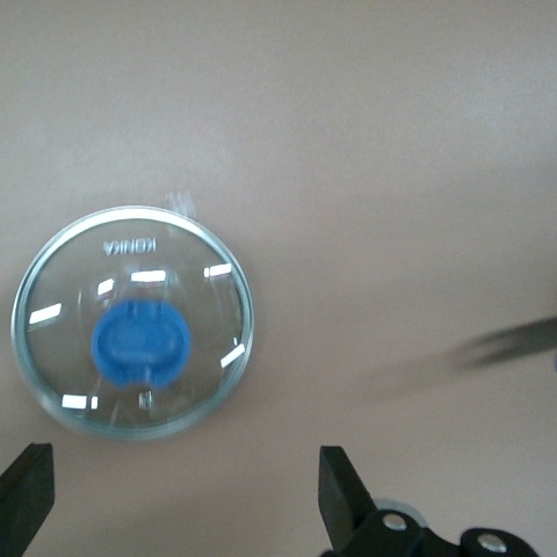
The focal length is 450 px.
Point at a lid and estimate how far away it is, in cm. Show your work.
Position in the image: (132, 313)
Edge pixels: (12, 322), (252, 322)
Size in the image = 252 - 12 = 240 px
Real size ≈ 17.1 cm
Depth = focal length · real size / size in the image = 450 · 17.1 / 240 = 32.1 cm
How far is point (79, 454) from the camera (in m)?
0.340
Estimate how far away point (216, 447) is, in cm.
36.1
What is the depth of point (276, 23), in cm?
32.2
